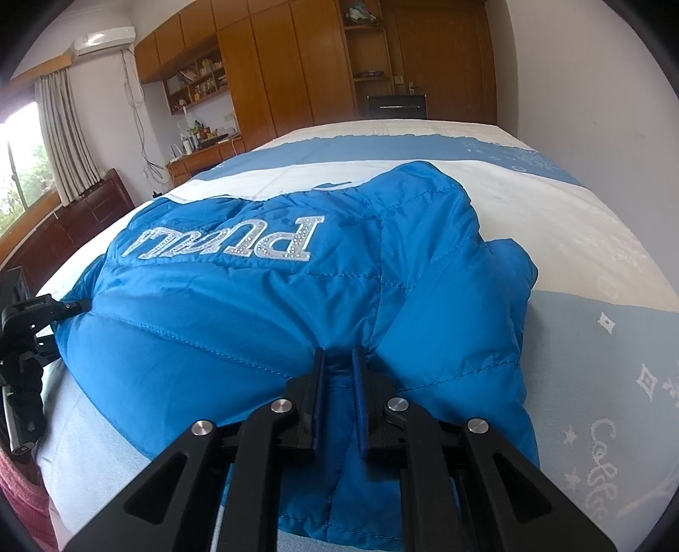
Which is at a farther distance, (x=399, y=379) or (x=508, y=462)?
(x=399, y=379)

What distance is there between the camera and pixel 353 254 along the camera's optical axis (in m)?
0.16

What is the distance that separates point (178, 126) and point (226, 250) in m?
3.47

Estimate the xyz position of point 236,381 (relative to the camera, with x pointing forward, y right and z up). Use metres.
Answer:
(0.103, -0.045, -0.040)

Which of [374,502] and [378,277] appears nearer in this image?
[374,502]

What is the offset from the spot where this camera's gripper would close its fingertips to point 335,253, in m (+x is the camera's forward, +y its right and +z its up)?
(0.030, -0.004, 0.058)

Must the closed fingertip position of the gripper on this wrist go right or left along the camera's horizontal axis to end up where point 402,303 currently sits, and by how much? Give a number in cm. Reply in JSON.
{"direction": "right", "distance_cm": 3.3}

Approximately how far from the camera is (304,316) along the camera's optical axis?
131 mm

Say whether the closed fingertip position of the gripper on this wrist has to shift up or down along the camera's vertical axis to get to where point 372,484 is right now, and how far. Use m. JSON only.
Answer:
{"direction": "down", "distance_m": 0.032}

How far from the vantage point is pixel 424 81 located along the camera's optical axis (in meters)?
1.83

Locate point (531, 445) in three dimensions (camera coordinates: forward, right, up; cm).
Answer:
(6.9, 7.6, -6.2)

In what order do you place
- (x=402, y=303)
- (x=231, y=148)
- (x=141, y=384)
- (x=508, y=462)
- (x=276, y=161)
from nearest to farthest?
(x=508, y=462) → (x=141, y=384) → (x=402, y=303) → (x=276, y=161) → (x=231, y=148)

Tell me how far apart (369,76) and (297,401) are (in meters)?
2.31

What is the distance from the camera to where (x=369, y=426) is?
6.9 centimetres

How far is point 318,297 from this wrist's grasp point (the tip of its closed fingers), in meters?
0.04

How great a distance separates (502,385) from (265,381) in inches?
3.83

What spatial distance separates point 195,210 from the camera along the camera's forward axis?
0.22 meters

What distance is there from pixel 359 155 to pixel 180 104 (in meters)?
3.19

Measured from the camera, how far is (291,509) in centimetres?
6.5

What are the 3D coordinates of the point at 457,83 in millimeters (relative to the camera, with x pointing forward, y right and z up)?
(1751, 1123, 1980)

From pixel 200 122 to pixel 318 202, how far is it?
11.256 ft

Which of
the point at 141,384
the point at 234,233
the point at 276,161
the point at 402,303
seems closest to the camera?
the point at 141,384

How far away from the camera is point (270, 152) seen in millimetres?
668

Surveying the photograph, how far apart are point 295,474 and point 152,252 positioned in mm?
193

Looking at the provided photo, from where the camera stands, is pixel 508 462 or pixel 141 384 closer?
pixel 508 462

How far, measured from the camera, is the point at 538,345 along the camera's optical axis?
5.12 inches

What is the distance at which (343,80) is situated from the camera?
1.55 meters
